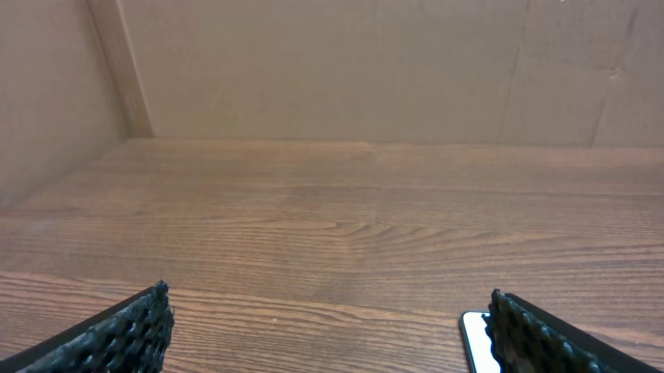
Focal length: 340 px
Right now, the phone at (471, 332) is 22.1 centimeters from the gripper tips.
